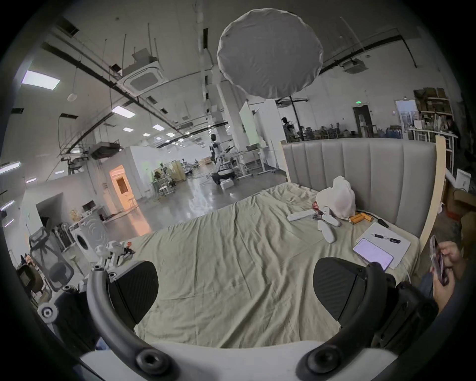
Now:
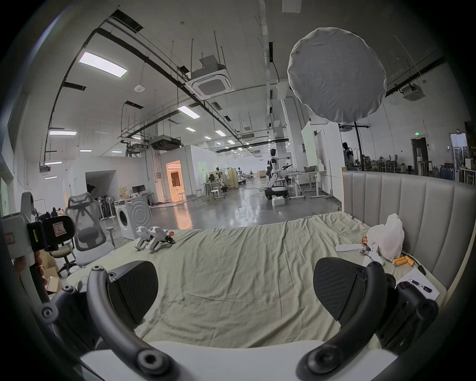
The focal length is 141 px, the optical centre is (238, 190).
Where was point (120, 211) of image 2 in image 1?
[78, 236]
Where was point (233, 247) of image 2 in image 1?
[189, 241]
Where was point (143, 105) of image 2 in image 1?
[77, 115]
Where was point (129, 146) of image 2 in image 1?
[69, 162]
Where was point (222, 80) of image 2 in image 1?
[154, 72]
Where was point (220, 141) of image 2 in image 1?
[159, 136]
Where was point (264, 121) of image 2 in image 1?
[201, 108]
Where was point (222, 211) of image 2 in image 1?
[175, 207]
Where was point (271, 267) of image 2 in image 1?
[229, 251]
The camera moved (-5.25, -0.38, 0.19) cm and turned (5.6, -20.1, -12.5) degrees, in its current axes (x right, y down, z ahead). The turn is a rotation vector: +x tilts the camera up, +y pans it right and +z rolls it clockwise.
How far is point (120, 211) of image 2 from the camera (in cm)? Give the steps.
In image 1: (78, 236)
Lens distortion: too large to triangulate
Depth by eye ≈ 223.8 cm
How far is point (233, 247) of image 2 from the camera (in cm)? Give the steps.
In image 1: (189, 241)
Lens distortion: small
Corrected for the turn = (189, 241) rotated by (-5.6, 20.1, 12.5) degrees = (228, 247)
Disparity in x = 228 − 233 = -5 px, too small to triangulate
Depth by eye ≈ 85.4 cm
